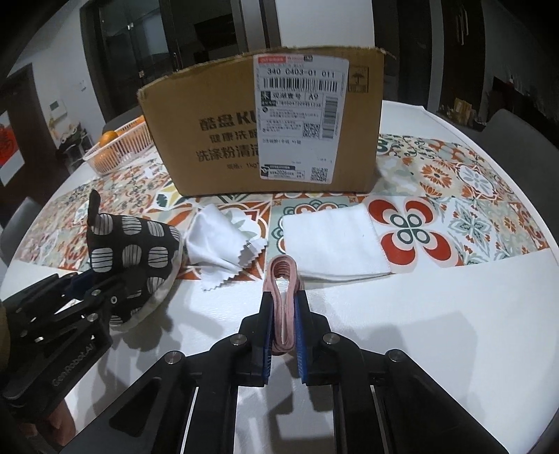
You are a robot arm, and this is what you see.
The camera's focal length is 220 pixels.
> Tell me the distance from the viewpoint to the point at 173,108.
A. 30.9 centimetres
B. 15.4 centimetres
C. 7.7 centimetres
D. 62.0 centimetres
B
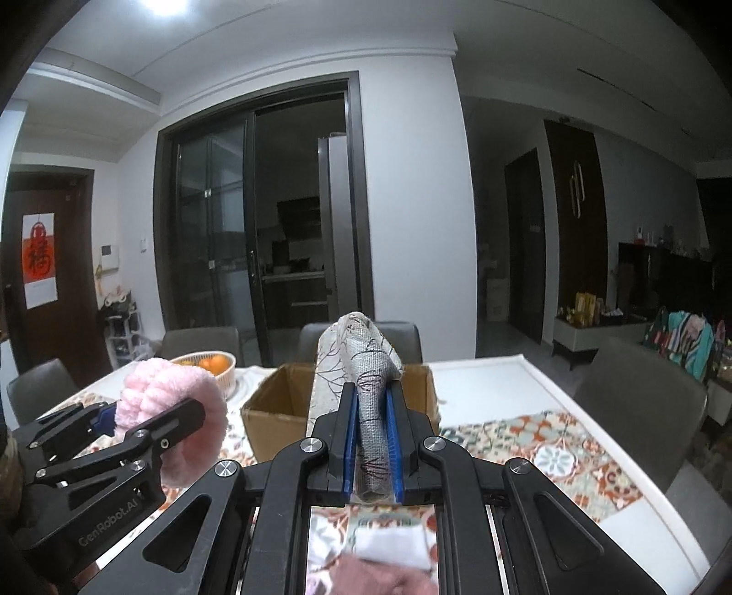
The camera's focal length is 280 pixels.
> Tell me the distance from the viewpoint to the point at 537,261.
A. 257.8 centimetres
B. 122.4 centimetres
A
